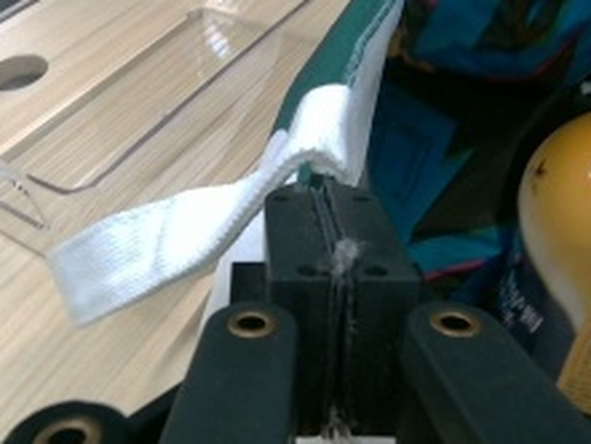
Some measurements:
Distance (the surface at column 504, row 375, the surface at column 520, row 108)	141 mm
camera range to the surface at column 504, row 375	64 mm
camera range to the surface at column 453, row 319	76 mm
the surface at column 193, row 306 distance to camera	279 mm
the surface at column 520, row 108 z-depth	186 mm
